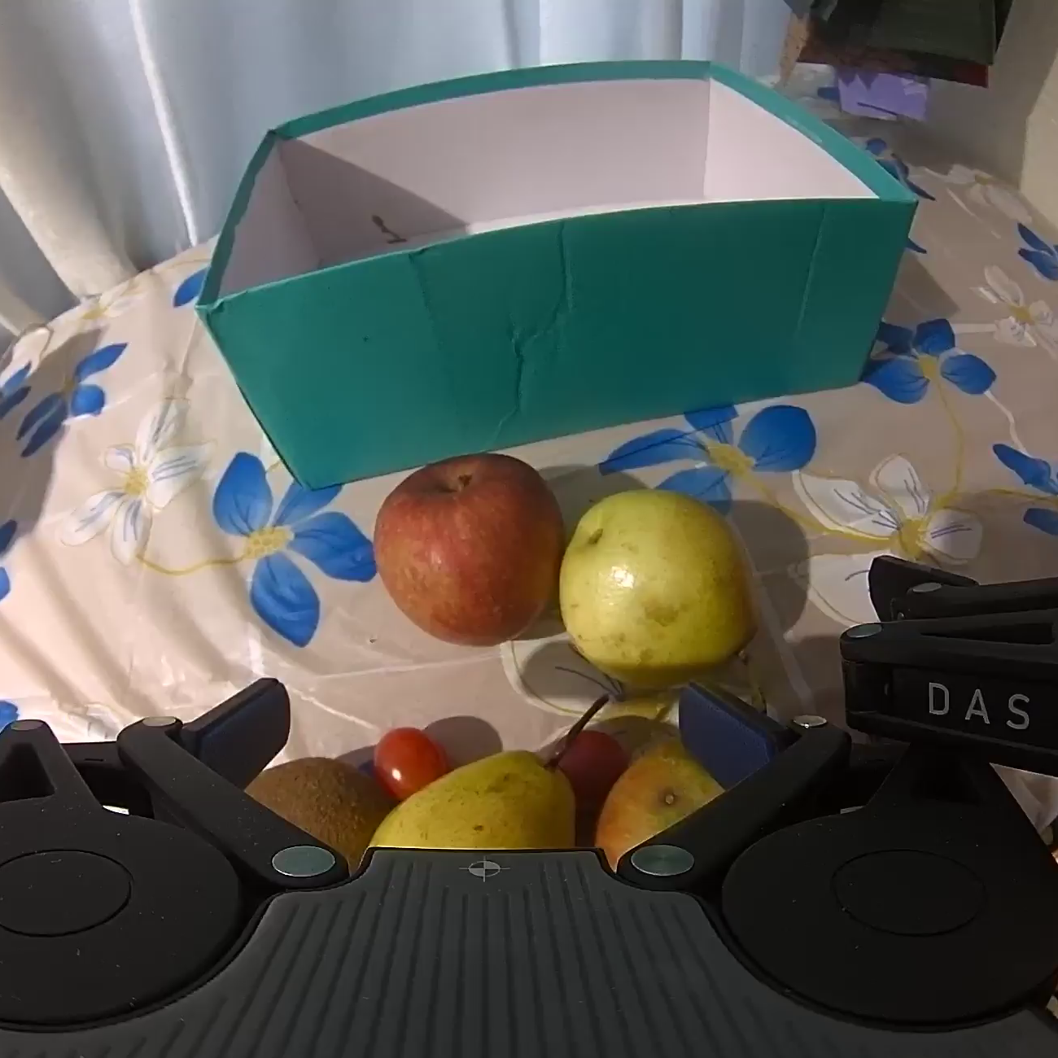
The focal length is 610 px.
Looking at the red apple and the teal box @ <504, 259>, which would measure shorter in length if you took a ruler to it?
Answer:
The red apple.
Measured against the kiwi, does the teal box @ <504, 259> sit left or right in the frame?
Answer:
Right.
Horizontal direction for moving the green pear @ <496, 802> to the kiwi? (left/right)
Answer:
Left.
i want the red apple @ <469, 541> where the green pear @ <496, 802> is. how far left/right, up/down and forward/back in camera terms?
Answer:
7mm to the right / 65mm down / 36mm back.
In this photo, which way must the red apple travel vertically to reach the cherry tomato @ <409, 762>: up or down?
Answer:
Down.
